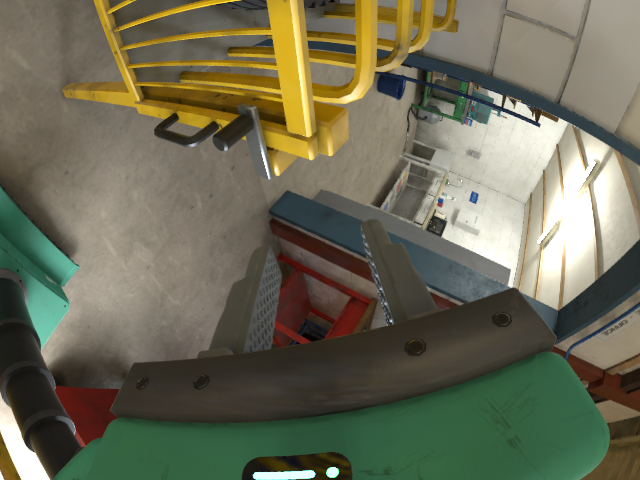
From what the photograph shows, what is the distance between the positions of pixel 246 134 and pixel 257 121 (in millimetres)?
15

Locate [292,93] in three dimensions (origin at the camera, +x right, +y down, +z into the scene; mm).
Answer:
(-21, -111, 201)

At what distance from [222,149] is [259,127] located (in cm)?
4.1

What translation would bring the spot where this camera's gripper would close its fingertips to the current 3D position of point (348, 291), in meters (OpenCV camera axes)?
(0.218, 0.389, 2.042)

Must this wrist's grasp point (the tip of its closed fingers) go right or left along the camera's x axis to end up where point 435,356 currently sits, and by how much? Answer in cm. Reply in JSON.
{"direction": "right", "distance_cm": 2.4}

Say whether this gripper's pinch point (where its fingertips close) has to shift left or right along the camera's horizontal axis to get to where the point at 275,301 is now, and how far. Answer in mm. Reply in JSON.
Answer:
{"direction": "left", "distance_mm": 21}

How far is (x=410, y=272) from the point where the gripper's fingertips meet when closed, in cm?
6.3

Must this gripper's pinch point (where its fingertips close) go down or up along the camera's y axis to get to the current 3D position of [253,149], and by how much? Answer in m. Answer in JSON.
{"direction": "up", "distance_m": 0.092}

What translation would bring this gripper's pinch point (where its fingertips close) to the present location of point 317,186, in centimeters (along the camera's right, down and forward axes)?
(-2.2, -47.7, 238.6)

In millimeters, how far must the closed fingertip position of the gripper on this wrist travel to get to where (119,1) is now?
456

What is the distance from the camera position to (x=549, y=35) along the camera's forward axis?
455 millimetres

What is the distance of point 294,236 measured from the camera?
79.48 inches

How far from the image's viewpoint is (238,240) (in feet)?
6.075

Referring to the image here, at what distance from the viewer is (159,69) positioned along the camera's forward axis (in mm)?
367

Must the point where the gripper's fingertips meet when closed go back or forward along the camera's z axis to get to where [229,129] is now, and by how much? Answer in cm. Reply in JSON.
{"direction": "forward", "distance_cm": 6.7}

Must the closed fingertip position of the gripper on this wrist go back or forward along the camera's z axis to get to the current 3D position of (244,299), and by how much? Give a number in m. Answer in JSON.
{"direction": "back", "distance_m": 0.042}

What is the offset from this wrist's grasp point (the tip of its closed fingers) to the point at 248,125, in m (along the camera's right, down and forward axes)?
(-0.061, -0.103, 0.078)

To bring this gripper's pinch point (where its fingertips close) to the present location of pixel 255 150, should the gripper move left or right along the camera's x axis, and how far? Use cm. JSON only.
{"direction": "left", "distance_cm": 6.2}

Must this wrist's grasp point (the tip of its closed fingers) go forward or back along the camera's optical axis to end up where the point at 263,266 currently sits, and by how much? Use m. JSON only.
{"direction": "back", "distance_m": 0.021}

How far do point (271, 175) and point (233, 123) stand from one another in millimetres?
77
